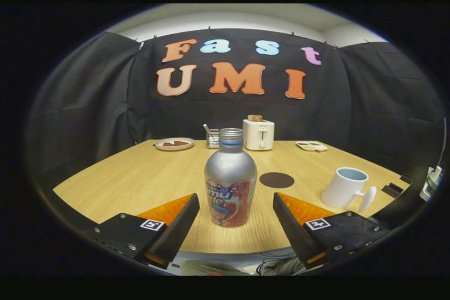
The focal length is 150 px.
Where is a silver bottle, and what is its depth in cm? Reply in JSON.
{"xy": [230, 180], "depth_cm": 16.0}
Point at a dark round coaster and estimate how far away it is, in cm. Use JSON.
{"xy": [276, 180], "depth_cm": 34.9}
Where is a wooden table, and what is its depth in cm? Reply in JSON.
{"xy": [131, 180], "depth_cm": 33.1}
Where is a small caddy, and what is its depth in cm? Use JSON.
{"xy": [212, 138], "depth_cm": 65.0}
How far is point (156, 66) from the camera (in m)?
0.710
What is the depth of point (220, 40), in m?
0.648
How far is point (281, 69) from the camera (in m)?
0.690
